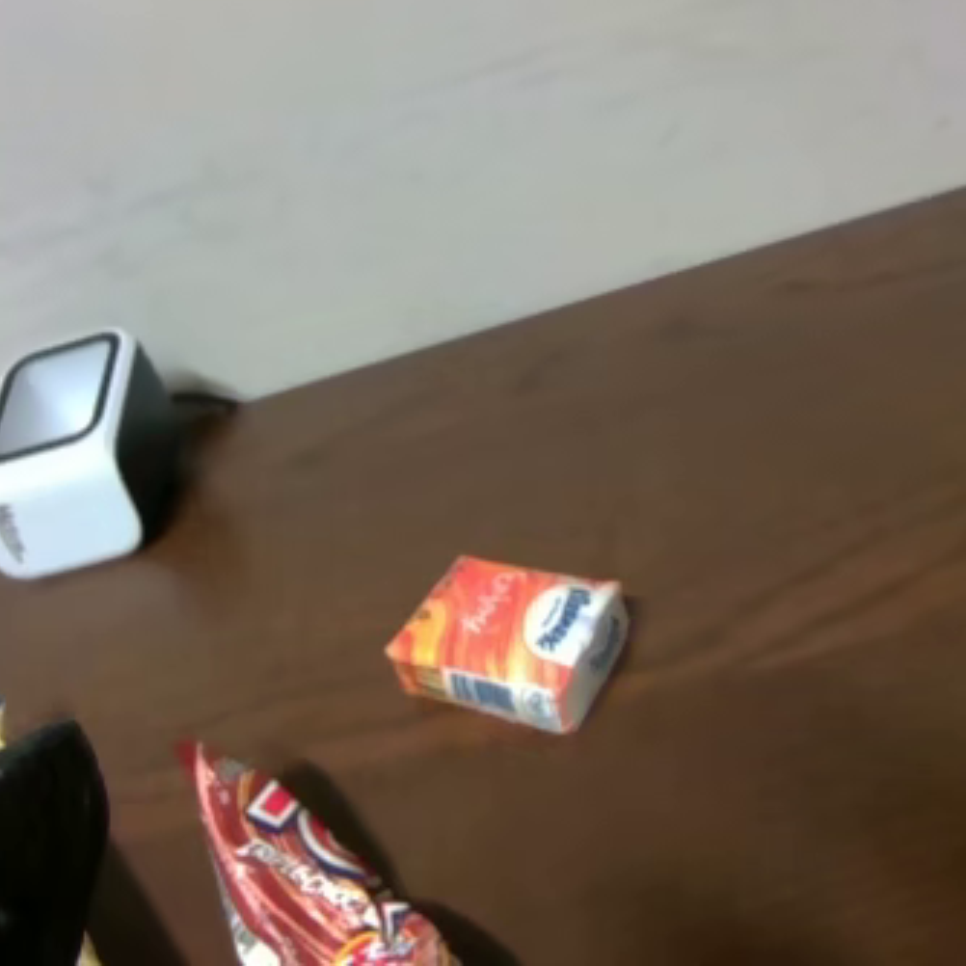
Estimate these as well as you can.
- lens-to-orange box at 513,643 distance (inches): 12
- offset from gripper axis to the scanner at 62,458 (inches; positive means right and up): [-10, -5]
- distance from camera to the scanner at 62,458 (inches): 18
